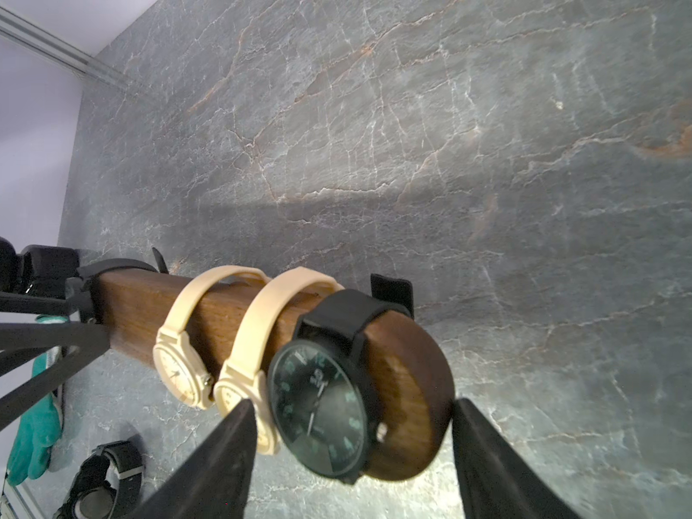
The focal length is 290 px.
Camera distance of point [60, 49]? Roughly is fine. 56 centimeters
In this picture, how far from the camera is point [604, 270]? Roughly is fine. 13 centimeters
Tell me how far into the scene point [274, 391] sits, measured from the camera. Roughly is fine. 9 centimeters
Now find how far point [60, 49] is from point [485, 466]. Roughly is fine. 87 centimeters
For point [485, 466] and point [49, 158], which is farther from the camera? Point [49, 158]
